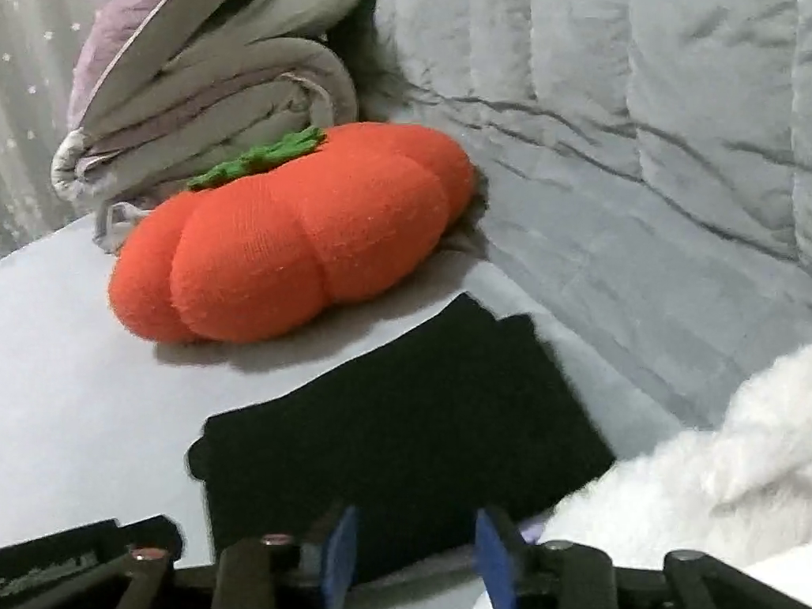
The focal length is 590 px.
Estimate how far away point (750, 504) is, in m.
0.16
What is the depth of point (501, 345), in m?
0.32
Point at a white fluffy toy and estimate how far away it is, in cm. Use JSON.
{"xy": [810, 440], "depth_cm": 16.8}
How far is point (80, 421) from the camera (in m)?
0.48
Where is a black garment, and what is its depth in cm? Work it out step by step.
Position in the image: (454, 418)
Endpoints: (214, 543), (561, 375)
Apparent span = sqrt((561 - 214)^2 + (543 - 375)^2) = 386 px
True span ≈ 19.4 cm
Distance from the camera = focal length * true span / apparent span = 590 * 19.4 / 386 = 29.7 cm
